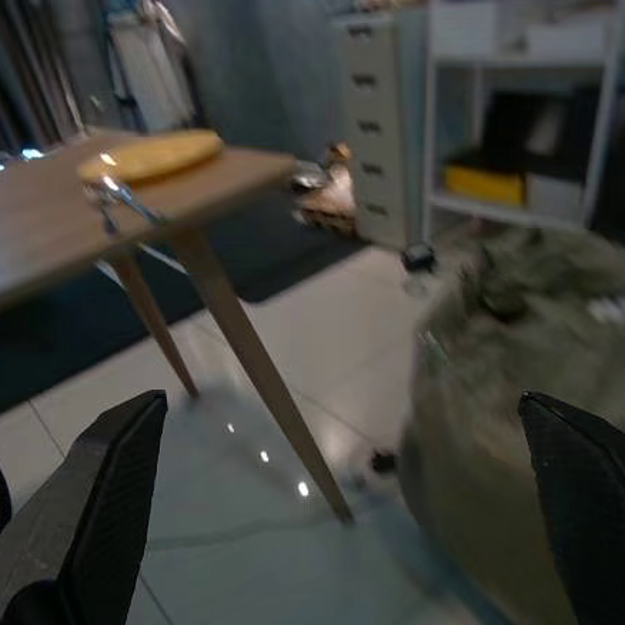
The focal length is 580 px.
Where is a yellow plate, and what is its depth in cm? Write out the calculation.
Position in the image: (151, 157)
Edge pixels: (83, 180), (217, 135)
Size in the image = √((217 − 83)² + (180 − 135)²) = 141 px
Physical size ≈ 20.6 cm
Depth = focal length × physical size ÷ size in the image = 580 × 20.6 ÷ 141 = 84.7 cm
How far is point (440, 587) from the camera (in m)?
0.96
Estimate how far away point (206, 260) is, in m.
0.82
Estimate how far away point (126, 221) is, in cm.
66.3
